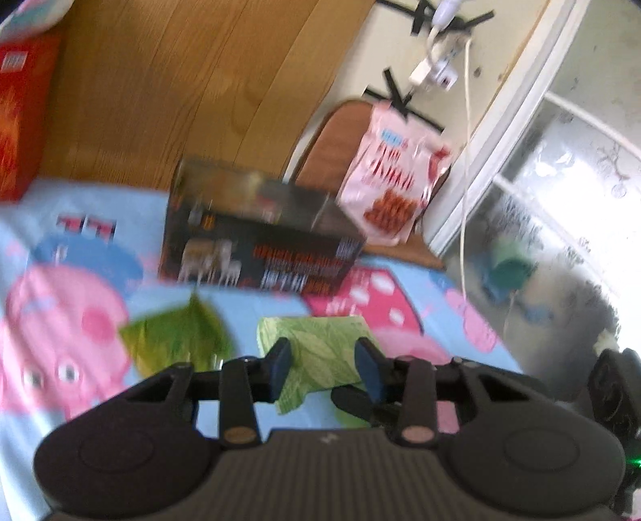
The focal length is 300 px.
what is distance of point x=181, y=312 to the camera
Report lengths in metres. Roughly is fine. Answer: Roughly 0.22 metres from the viewpoint.
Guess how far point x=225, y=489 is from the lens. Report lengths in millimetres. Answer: Somewhere near 41 millimetres.
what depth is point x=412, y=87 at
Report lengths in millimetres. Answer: That's 470 millimetres.
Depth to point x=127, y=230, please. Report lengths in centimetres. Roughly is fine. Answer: Looks like 28 centimetres.
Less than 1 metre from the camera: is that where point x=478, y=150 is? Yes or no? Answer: yes
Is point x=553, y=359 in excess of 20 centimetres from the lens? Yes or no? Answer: yes
